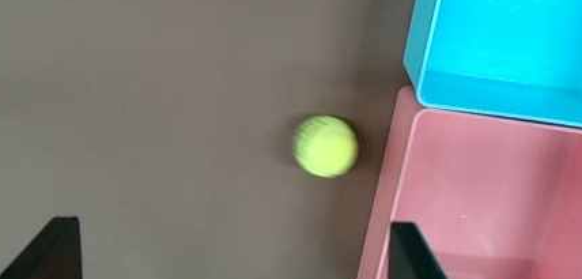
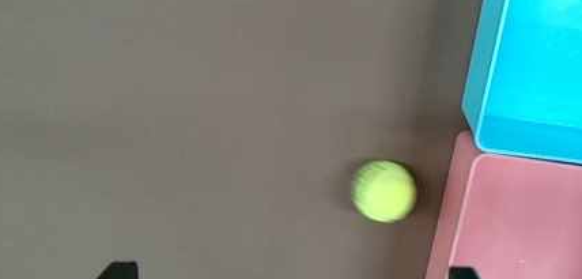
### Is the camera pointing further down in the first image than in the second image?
yes

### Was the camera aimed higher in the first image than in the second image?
no

